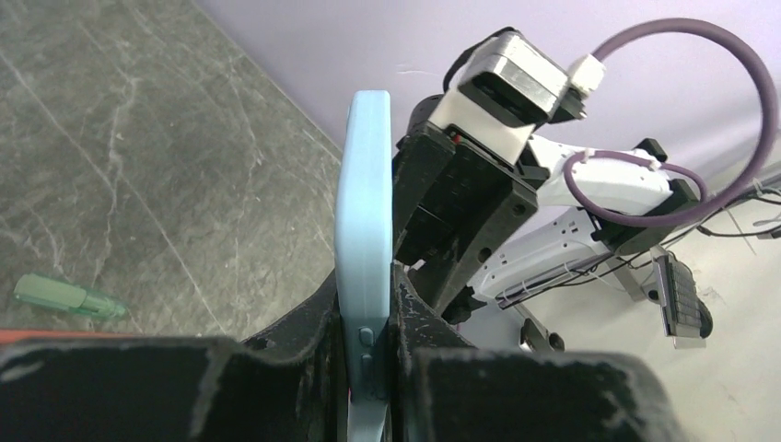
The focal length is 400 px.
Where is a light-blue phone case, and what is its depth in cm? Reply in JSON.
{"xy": [364, 203], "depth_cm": 8.5}
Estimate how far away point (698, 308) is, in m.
0.900
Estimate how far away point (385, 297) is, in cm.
9.2
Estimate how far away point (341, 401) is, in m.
0.098
